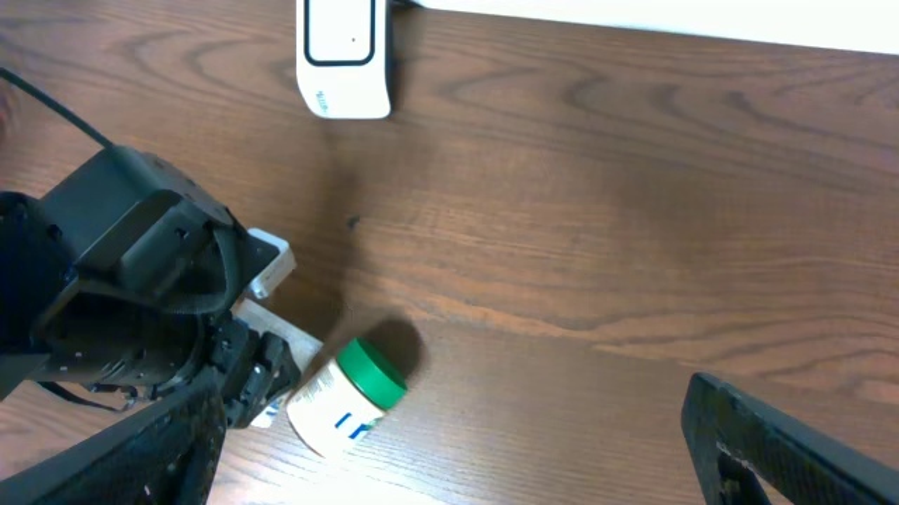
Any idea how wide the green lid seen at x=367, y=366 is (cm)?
3.4 centimetres.
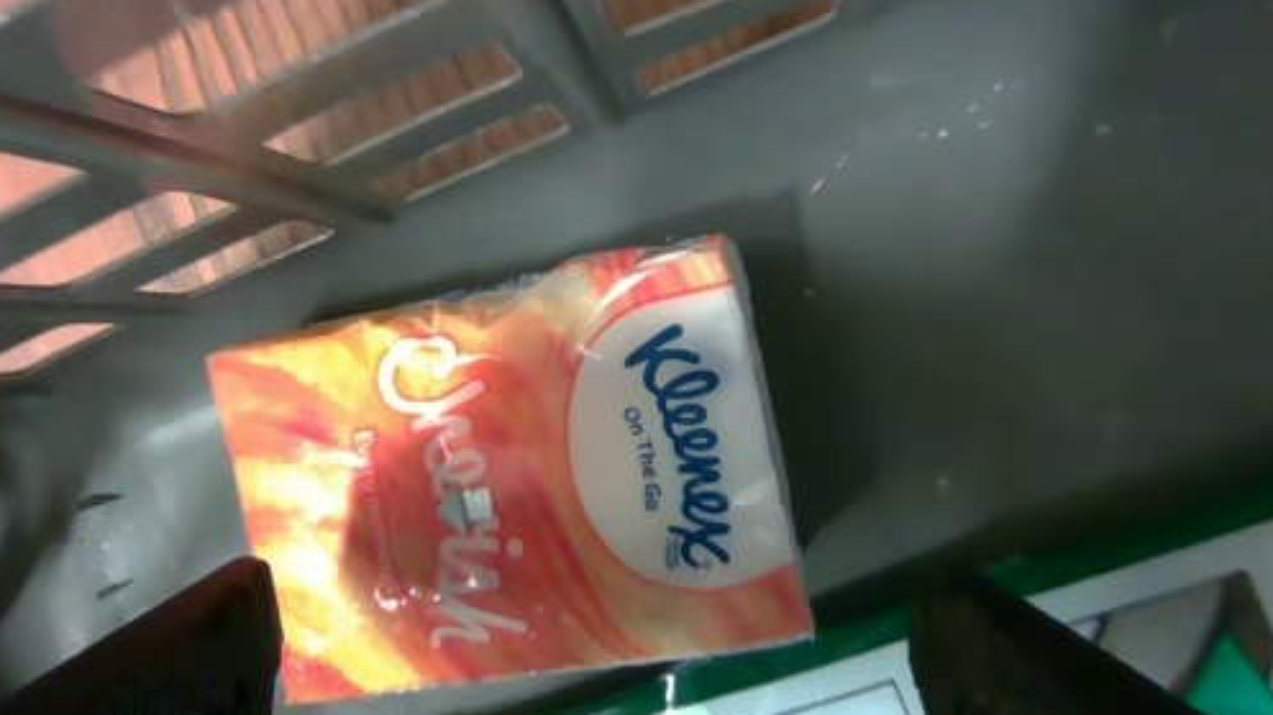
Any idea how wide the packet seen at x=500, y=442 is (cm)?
4.9 centimetres.
